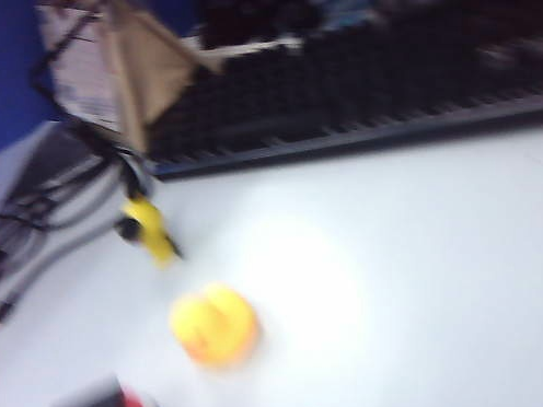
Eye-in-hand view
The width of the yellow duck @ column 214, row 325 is 4.4 cm.
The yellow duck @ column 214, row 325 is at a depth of 27.7 cm.
